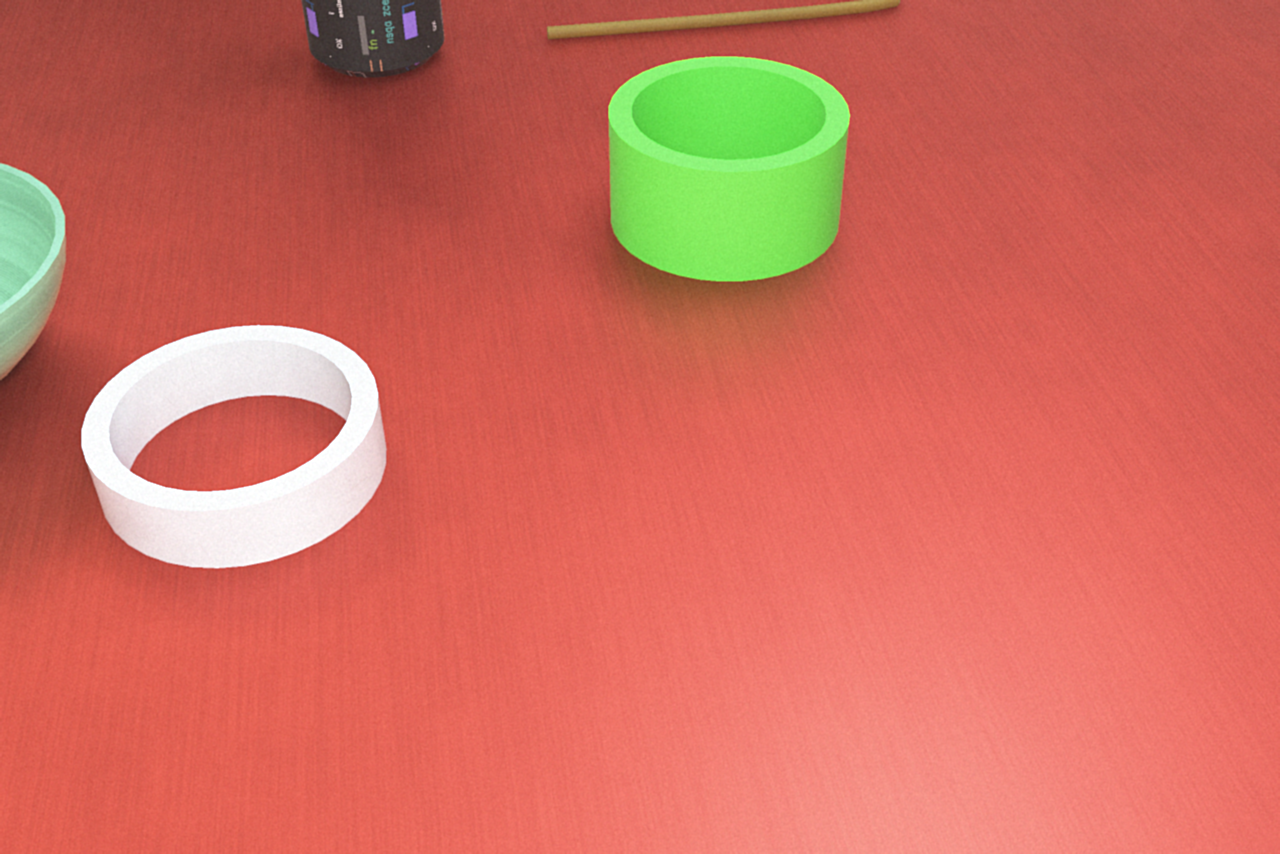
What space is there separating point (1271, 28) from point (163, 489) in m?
0.587

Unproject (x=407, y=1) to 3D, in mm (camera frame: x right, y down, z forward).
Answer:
(-107, -196, 665)

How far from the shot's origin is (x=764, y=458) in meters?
0.477

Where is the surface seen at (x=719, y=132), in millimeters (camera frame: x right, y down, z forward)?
(34, -124, 609)

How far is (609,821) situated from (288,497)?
0.140m

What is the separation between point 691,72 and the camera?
58.8cm

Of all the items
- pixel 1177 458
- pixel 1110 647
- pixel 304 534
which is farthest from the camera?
pixel 1177 458

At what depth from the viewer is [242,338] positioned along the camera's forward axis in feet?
1.604

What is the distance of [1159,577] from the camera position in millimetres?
435

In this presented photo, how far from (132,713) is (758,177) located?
0.282 meters

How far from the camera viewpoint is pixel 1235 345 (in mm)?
523

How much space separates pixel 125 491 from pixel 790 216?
0.848ft

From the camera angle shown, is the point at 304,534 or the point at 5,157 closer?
the point at 304,534

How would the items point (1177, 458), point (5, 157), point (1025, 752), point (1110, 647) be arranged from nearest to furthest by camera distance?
point (1025, 752)
point (1110, 647)
point (1177, 458)
point (5, 157)

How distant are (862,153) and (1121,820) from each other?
1.125 ft

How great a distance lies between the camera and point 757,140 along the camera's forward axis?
1.994 ft

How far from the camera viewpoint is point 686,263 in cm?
55.4

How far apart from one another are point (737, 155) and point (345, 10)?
0.197 metres

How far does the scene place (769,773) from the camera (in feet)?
1.250

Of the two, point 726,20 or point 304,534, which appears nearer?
point 304,534

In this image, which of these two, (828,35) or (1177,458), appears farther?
(828,35)

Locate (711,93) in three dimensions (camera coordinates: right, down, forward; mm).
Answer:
(30, -138, 597)

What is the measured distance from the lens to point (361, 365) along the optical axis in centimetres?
47.7
